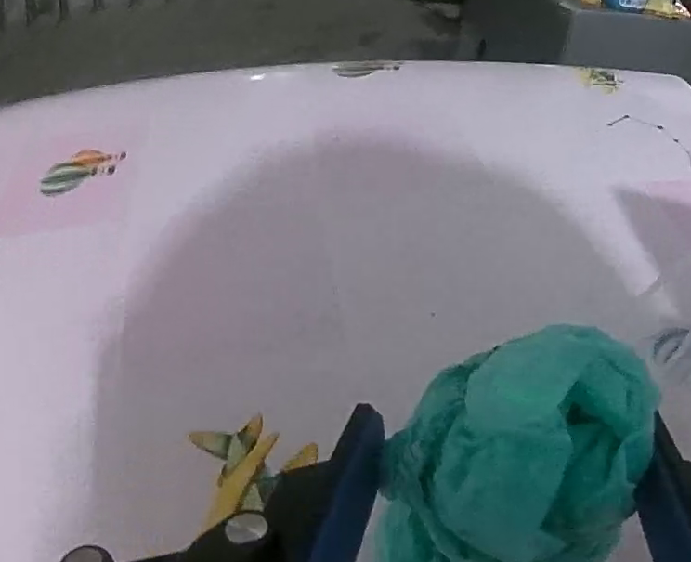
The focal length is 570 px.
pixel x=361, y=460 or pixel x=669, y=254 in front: pixel x=361, y=460
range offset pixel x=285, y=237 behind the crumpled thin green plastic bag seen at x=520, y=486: 18 cm
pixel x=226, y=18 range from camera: 173 cm
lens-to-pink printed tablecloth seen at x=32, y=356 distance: 21 cm
